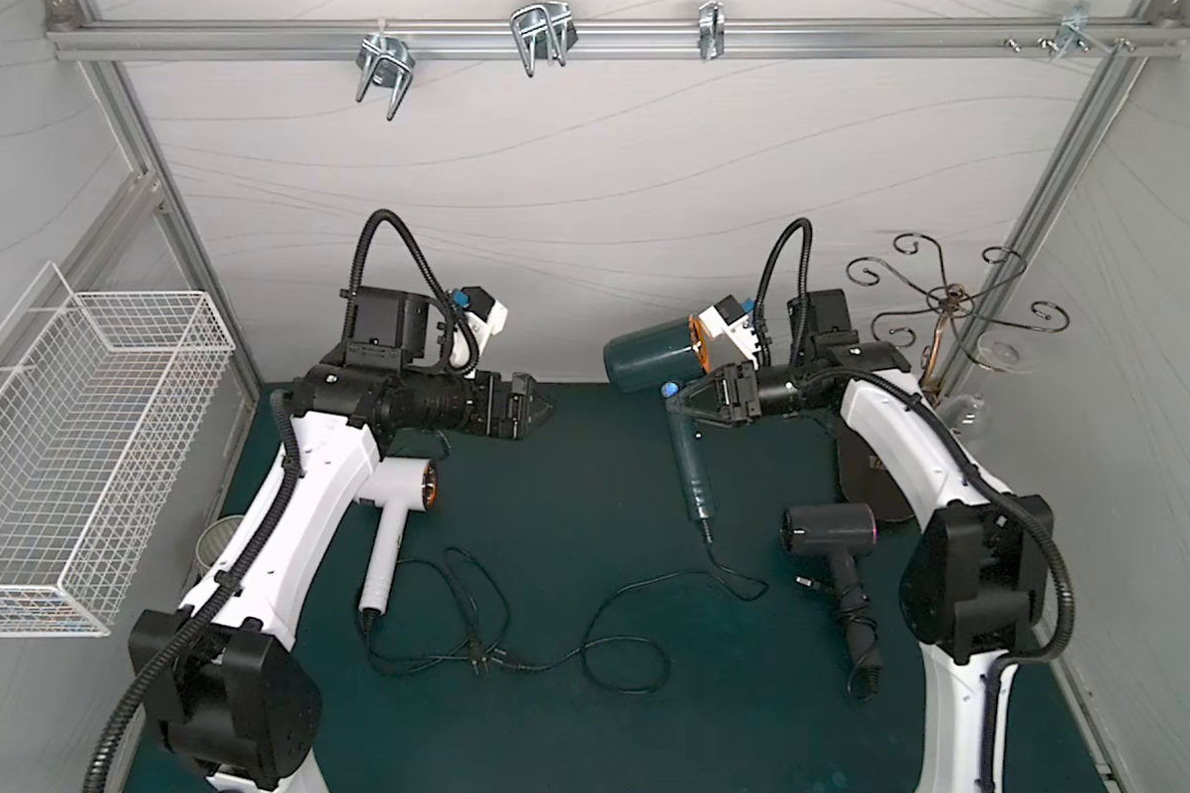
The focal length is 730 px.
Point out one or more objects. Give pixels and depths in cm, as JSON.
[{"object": "white wire basket", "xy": [41, 495], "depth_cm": 70.1}, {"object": "aluminium top rail", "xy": [69, 40], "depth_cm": 79.1}, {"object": "small metal clamp", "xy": [710, 35], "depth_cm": 80.3}, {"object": "metal hook bracket", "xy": [393, 58], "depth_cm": 81.0}, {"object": "metal bolt bracket", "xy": [1075, 30], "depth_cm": 78.2}, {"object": "green dryer black cord", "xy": [498, 670], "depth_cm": 91.4}]
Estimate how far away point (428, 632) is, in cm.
95.2
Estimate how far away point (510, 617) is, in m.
0.97
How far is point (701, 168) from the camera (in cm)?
98.0
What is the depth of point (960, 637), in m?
0.59
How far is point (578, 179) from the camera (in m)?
0.98
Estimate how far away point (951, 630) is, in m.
0.59
